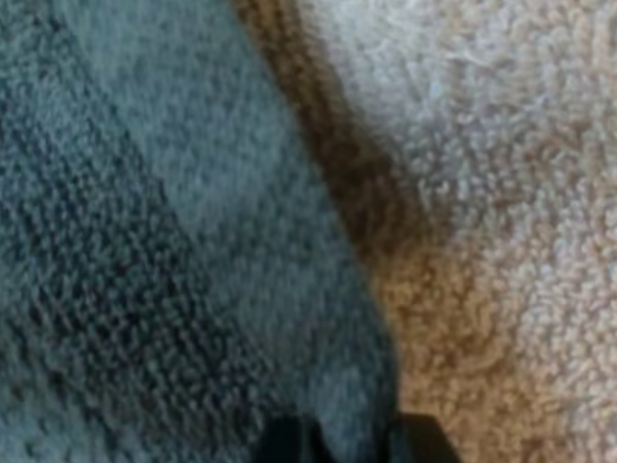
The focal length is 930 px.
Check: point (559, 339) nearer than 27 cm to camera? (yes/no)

Yes

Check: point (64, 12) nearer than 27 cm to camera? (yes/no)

Yes

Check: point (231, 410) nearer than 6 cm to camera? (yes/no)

No

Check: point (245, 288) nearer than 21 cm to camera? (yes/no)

Yes

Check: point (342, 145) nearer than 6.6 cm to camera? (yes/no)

No

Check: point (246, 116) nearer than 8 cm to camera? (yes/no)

No

